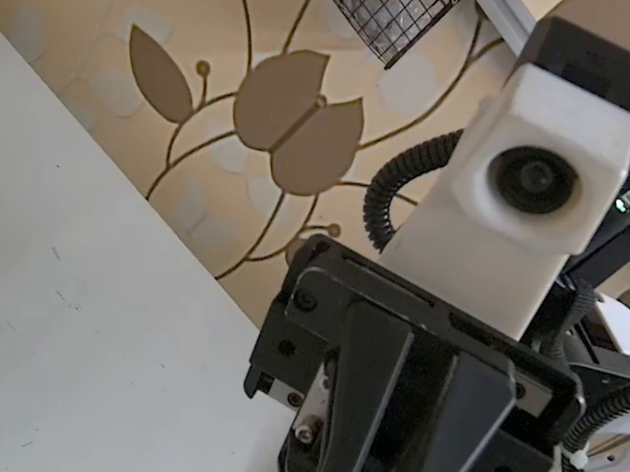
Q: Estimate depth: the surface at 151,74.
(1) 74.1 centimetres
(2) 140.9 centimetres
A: (1) 74.1 centimetres
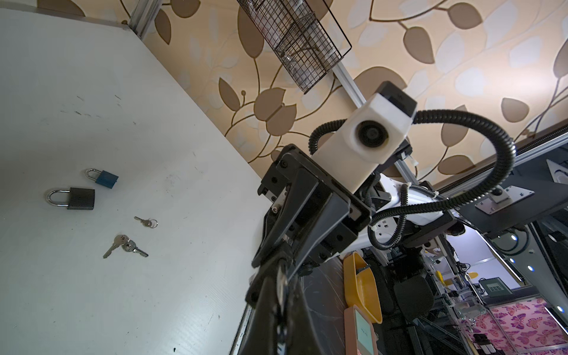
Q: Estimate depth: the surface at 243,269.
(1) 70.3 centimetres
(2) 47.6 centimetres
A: (2) 47.6 centimetres
